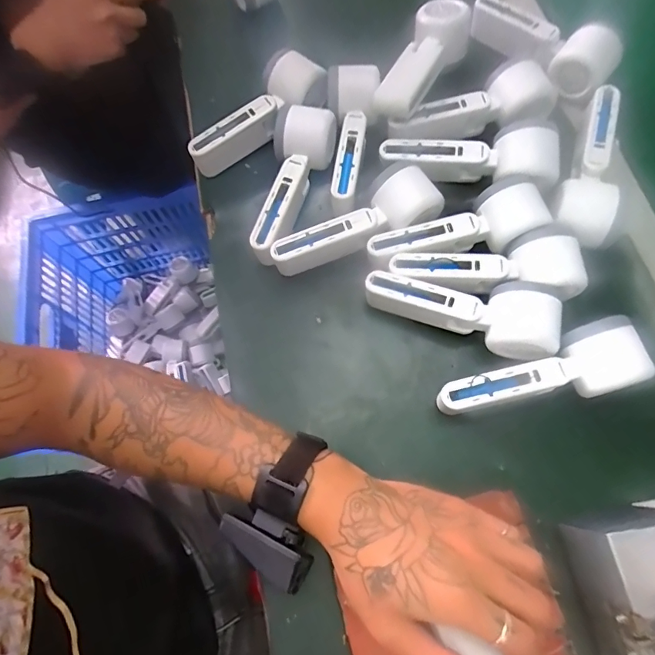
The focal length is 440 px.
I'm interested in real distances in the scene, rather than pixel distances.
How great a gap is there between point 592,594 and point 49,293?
920 mm

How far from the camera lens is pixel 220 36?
1.818ft

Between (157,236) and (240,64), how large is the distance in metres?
0.427

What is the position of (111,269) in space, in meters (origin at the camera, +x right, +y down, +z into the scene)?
(-0.486, -0.131, 0.989)

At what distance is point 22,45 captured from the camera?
44.7 cm

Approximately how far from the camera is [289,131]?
419mm

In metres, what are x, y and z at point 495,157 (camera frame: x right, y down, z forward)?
(0.159, -0.161, 0.416)

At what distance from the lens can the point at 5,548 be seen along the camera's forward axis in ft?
0.854

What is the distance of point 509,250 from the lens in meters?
0.395

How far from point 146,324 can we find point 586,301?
0.870m

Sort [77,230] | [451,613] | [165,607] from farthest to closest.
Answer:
[77,230] > [165,607] > [451,613]

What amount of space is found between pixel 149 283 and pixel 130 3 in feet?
2.225

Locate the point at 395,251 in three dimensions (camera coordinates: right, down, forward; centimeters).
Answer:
(6.1, -6.8, 39.6)

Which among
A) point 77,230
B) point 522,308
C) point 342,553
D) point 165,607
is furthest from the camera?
point 77,230

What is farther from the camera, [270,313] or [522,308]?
[270,313]

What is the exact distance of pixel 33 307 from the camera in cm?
82.3

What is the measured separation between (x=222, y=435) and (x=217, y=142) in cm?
28.8

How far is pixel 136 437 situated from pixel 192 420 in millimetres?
41

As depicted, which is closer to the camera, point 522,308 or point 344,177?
point 522,308

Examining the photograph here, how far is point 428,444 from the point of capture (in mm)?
387

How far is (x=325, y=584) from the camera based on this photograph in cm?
34.2

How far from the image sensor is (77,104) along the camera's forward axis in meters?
0.573

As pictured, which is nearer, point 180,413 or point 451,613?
point 451,613
